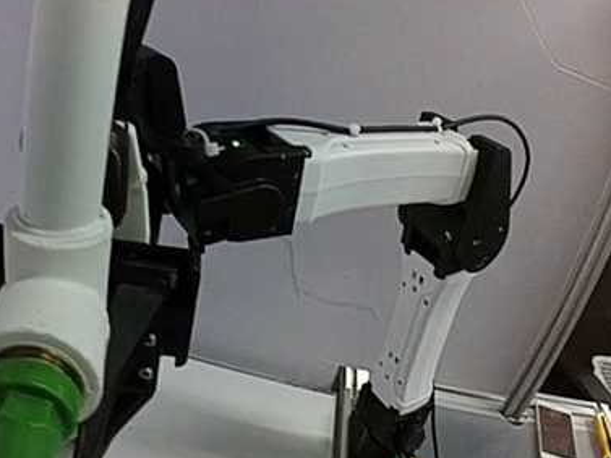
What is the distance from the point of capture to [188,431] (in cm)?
69.4

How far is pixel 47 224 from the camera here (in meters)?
0.143

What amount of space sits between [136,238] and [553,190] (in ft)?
2.075

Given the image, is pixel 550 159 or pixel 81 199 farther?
pixel 550 159

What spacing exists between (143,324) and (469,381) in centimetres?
75.9

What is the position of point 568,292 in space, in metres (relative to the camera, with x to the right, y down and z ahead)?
(0.400, 0.096, 0.775)

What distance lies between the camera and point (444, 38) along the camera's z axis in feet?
2.119

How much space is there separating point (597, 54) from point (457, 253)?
0.390m

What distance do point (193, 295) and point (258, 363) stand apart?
2.119 ft

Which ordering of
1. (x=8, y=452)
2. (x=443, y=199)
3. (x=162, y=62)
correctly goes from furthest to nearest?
(x=443, y=199), (x=162, y=62), (x=8, y=452)

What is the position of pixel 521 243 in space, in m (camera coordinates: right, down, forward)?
(0.310, 0.022, 0.755)

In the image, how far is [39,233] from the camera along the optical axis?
143mm

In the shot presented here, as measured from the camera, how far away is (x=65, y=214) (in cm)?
14.4

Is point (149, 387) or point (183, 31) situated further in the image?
point (183, 31)

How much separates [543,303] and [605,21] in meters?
0.413

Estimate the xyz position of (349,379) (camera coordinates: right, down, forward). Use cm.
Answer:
(7.2, 23.3, 83.9)

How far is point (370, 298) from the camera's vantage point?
804mm

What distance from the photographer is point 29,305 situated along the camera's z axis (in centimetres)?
13.5

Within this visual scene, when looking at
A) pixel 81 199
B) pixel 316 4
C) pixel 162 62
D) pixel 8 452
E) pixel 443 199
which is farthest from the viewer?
pixel 316 4

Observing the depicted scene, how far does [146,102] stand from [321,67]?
0.420 metres

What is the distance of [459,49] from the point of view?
0.651 m

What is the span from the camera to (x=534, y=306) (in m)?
0.796

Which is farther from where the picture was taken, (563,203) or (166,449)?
(563,203)
